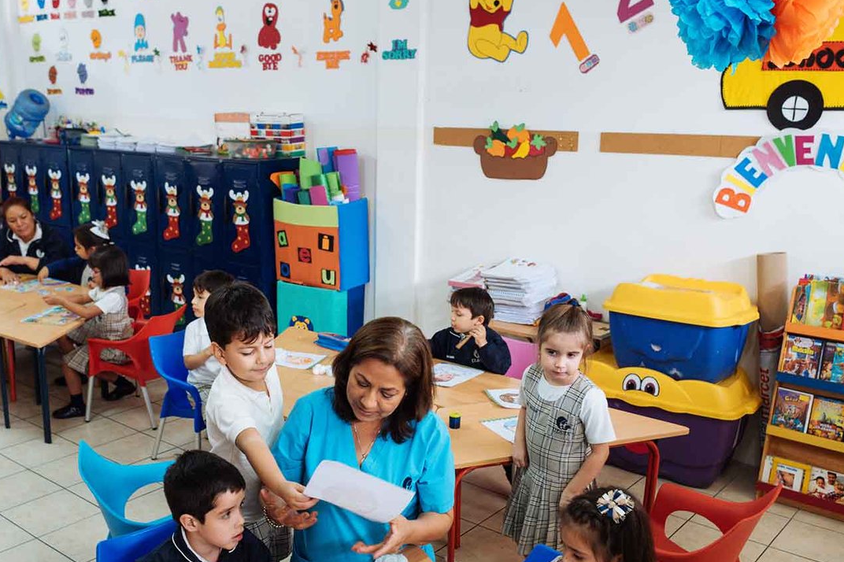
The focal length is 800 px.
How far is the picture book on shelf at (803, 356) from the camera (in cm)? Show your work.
Endpoints: (781, 351), (821, 359)
Physical size ≈ 19.8 cm
Size in the image = sqrt((821 - 781)^2 + (359 - 351)^2) = 41 px
Distance = focal length * physical size / size in the image = 800 * 19.8 / 41 = 386.3 cm
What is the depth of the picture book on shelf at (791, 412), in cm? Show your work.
Endpoints: (796, 389), (787, 428)
Physical size ≈ 19.5 cm
Size in the image = sqrt((796 - 787)^2 + (428 - 389)^2) = 40 px
Distance = focal length * physical size / size in the image = 800 * 19.5 / 40 = 390.0 cm
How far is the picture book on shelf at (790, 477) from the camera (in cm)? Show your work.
Endpoints: (770, 470), (806, 479)
Physical size ≈ 18.6 cm
Size in the image = sqrt((806 - 770)^2 + (479 - 470)^2) = 37 px
Distance = focal length * physical size / size in the image = 800 * 18.6 / 37 = 402.2 cm
